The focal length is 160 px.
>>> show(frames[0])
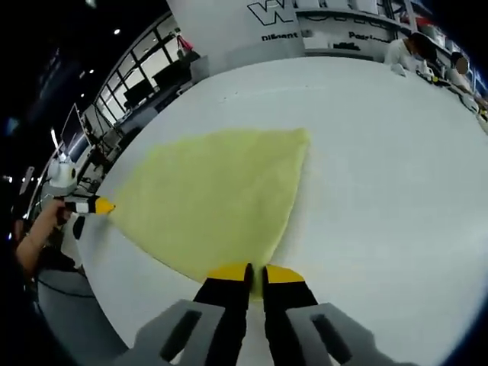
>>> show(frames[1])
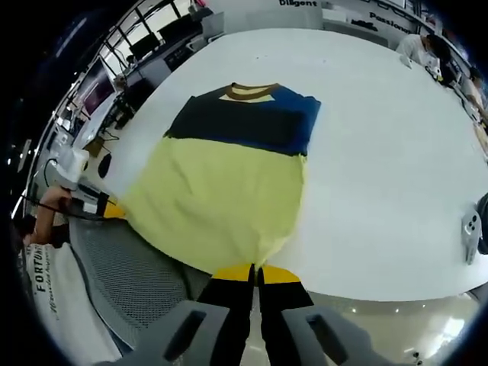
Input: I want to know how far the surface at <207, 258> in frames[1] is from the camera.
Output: roughly 21.7 centimeters
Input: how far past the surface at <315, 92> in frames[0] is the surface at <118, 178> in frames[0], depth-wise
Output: roughly 6.4 centimeters
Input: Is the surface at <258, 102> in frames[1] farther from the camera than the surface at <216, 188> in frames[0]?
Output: yes
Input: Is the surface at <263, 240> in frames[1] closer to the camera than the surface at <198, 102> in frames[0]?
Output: yes
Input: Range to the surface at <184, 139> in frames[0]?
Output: roughly 31.6 centimeters
